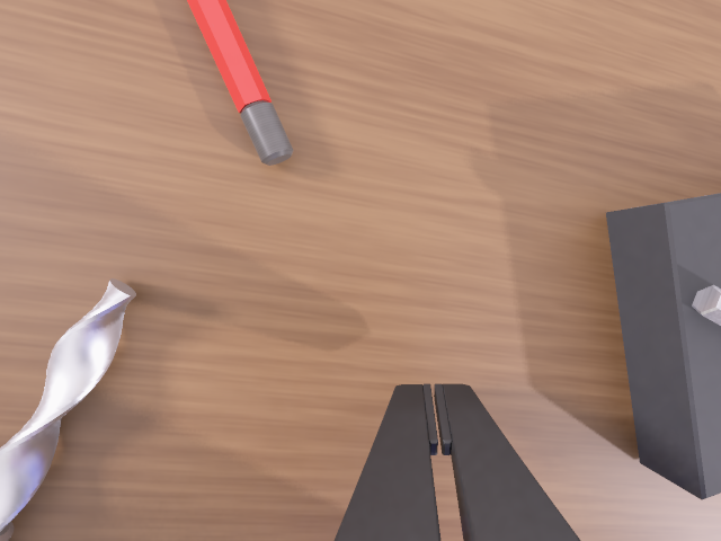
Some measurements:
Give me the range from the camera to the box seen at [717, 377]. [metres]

0.102

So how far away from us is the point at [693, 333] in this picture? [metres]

0.101

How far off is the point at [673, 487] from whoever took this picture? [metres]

0.127

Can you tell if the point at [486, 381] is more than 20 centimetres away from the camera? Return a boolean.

false

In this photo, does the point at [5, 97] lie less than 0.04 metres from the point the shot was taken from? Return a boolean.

false

